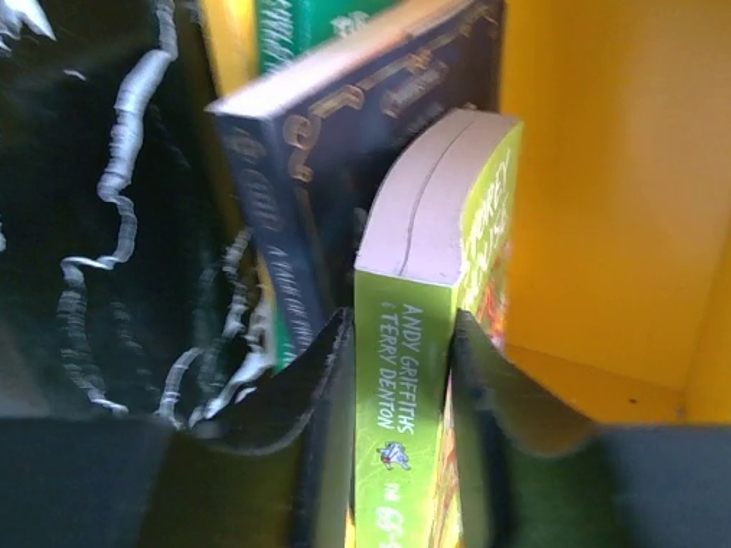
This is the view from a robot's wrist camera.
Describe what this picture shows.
Dark gripper fingers are on either side of a thick lime-green book, with other books beside it and an orange-yellow surface to the right.
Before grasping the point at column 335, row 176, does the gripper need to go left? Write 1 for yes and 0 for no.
1
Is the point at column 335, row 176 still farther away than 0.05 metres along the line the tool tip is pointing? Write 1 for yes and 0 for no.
0
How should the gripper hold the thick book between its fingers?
Firmly, by both covers near the spine.
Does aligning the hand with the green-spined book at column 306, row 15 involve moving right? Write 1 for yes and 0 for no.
0
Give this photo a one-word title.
Books
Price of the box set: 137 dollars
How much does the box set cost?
The box set costs 137 dollars.
